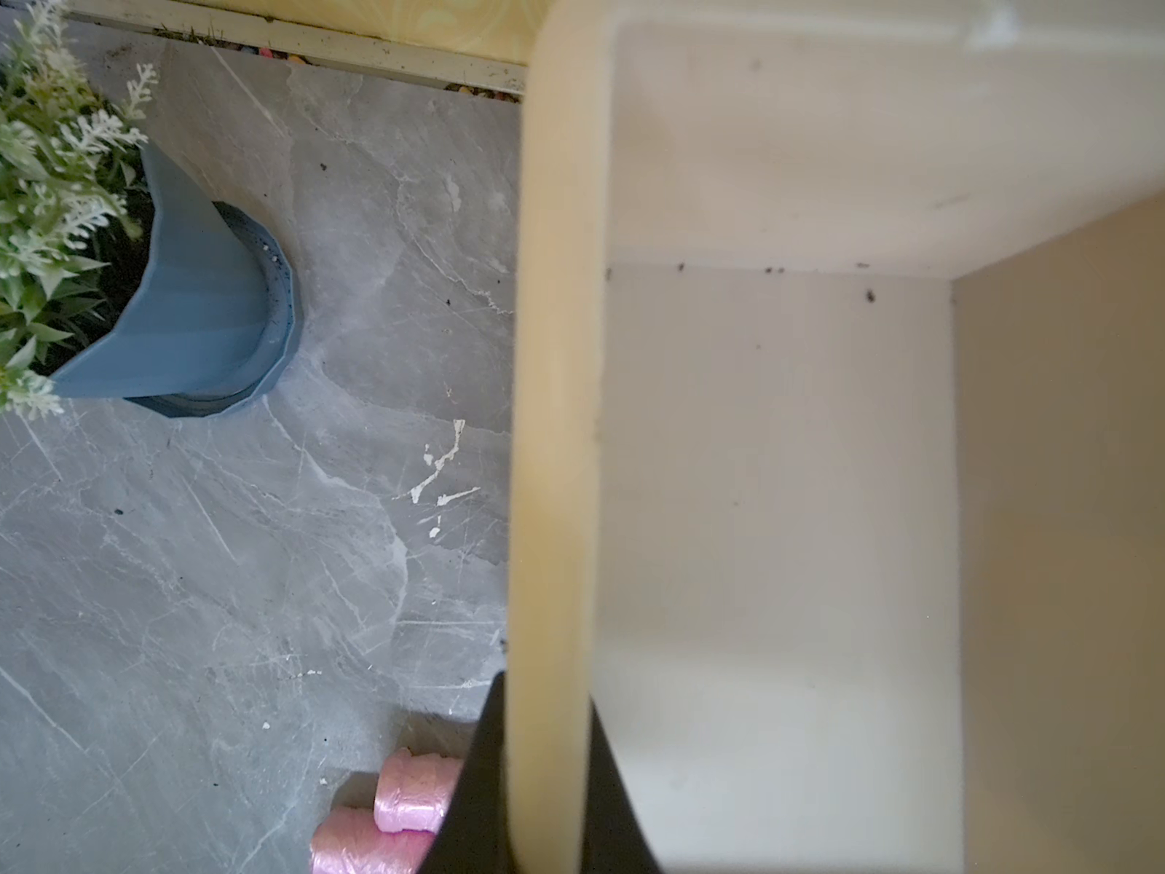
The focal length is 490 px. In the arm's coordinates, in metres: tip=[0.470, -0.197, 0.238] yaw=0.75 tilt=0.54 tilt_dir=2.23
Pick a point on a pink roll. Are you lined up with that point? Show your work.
Pink roll: pixel (416, 781)
Going straight down, the gripper lands at: (529, 701)
Gap right in the picture ≈ -0.057 m
Gap up in the picture ≈ -0.130 m
Picture right, in the arm's axes = (cos(yaw), sin(yaw)) = (cos(0.75), sin(0.75)) = (0.732, 0.682)
Picture up, in the arm's axes = (-sin(yaw), cos(yaw)) = (-0.682, 0.732)
Move = gap right × picture right + gap up × picture up = -0.057 × (0.732, 0.682) + (-0.130) × (-0.682, 0.732) = (0.047, -0.134) m
Goal = tip + move = (0.470, -0.197) + (0.047, -0.134) = (0.517, -0.331) m
Length of the move = √(0.047² + (-0.134)²) = 0.142 m
Lined up (within 0.02 m)? 0.142 ≥ 0.02, so no
